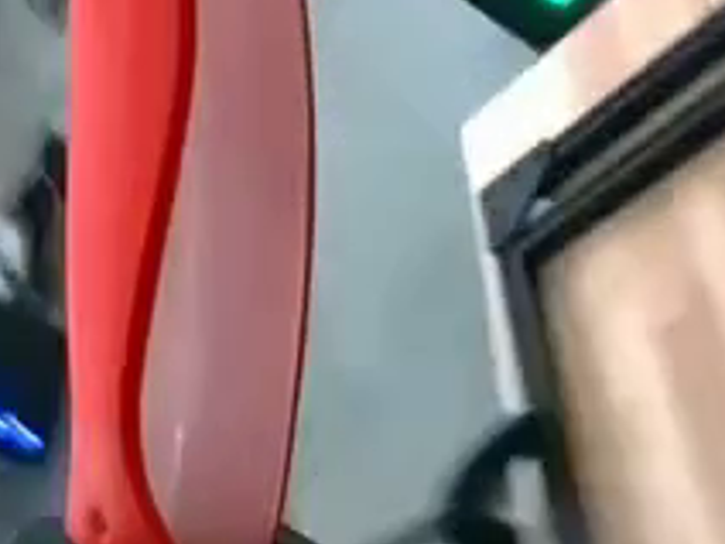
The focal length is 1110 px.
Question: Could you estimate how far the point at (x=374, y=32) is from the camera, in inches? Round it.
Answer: 127 in

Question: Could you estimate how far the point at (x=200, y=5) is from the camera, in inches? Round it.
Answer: 3 in

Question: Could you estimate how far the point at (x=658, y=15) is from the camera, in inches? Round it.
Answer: 32 in

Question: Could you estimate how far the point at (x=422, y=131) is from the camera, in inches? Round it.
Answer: 109 in

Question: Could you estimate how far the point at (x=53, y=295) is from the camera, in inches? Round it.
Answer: 170 in

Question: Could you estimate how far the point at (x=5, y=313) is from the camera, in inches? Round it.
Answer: 146 in

